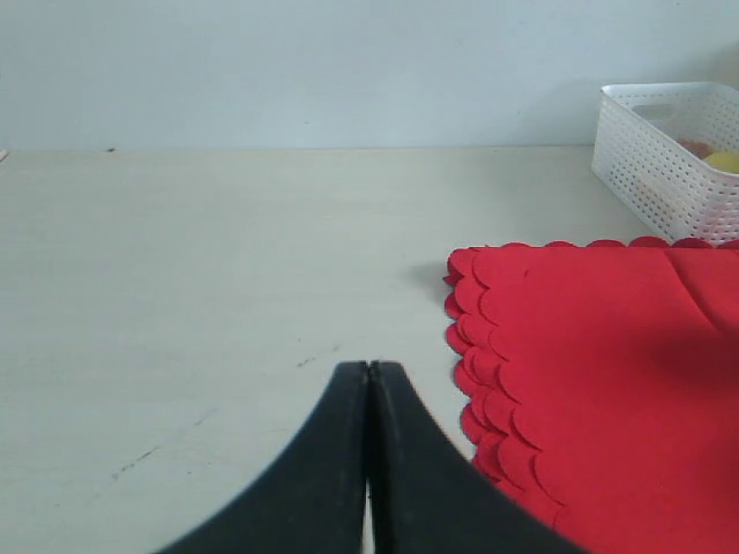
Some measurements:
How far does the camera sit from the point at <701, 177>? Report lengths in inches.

Roughly 18.2 in.

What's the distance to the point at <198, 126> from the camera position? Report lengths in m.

Roughly 0.659 m.

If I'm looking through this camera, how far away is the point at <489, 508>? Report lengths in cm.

Roughly 6.8 cm.

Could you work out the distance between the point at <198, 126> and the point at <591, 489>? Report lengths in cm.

Roughly 54.6 cm.

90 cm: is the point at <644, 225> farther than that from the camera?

No.

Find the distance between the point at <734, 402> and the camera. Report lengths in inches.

Roughly 13.9 in.

